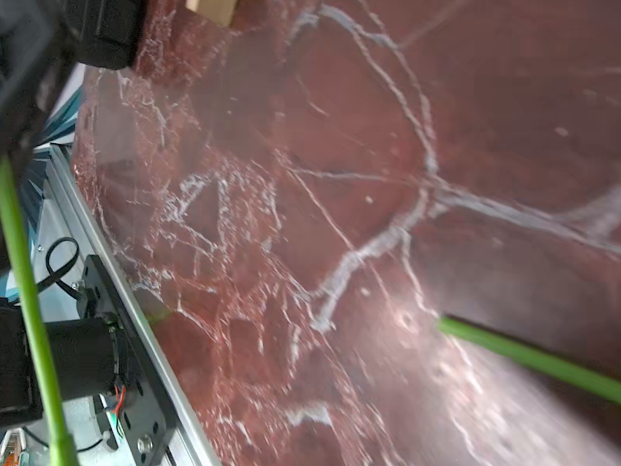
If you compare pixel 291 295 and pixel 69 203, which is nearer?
pixel 291 295

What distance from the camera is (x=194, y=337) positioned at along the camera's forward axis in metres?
0.262

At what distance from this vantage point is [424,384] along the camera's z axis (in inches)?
6.09

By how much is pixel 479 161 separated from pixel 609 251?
4.5cm

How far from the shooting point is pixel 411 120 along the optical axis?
0.163m

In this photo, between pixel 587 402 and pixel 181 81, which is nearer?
pixel 587 402

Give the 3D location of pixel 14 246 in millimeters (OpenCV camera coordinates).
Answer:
(-79, 3, 96)

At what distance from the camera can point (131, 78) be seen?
13.04 inches

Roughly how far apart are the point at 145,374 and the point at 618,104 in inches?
11.77

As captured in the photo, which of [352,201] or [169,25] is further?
[169,25]

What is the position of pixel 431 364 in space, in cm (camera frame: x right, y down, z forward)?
(4.4, 4.7, 15.4)

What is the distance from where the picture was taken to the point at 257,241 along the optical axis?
0.220 m

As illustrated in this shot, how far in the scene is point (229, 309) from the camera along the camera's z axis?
0.775ft

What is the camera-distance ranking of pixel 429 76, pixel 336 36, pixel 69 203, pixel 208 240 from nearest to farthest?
pixel 429 76 → pixel 336 36 → pixel 208 240 → pixel 69 203

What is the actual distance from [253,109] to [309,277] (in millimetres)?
95

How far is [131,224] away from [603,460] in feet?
1.070

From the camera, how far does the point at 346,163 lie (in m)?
0.182

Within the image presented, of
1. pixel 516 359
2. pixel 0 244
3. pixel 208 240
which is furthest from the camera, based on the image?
pixel 208 240

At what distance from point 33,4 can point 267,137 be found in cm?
13.7

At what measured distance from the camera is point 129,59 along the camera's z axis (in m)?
0.330

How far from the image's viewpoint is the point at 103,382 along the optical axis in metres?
0.297

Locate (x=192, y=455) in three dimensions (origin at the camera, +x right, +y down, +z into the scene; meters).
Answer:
(-0.084, 0.146, 0.259)

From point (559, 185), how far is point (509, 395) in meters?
0.063
